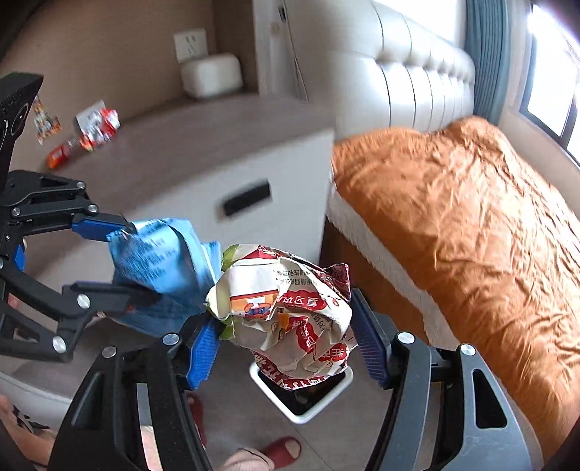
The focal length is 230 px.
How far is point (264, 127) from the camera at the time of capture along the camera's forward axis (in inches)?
10.53

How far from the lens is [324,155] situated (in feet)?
1.153

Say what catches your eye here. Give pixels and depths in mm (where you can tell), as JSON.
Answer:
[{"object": "orange cover", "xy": [473, 226], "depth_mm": 502}, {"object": "white-rimmed trash bin", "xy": [307, 402], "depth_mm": 463}, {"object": "white box", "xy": [212, 73], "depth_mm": 350}, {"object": "desk", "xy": [201, 145], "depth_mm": 241}, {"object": "red slipper", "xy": [278, 452]}, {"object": "crumpled white-and-red wrapper", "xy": [289, 310], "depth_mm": 89}]

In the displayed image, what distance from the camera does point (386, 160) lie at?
0.682 metres

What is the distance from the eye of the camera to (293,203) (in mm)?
388

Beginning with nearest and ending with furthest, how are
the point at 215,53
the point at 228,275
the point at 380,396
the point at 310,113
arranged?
the point at 228,275, the point at 310,113, the point at 215,53, the point at 380,396

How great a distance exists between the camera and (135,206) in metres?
0.196

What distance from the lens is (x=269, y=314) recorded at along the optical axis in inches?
3.39

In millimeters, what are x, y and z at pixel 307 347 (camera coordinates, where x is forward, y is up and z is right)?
(87, -48, 7)

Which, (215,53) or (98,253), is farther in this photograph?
(215,53)

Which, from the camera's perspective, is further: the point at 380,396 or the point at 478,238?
the point at 380,396

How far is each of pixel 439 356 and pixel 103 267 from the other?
33.6cm

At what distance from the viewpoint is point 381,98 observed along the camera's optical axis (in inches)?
23.31

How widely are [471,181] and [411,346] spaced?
90.6cm

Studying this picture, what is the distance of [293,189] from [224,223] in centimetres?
12.2

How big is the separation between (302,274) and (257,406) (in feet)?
2.726

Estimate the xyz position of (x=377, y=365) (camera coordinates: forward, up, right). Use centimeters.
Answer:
(6.6, -4.6, 3.1)

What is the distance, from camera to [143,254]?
4.00 inches
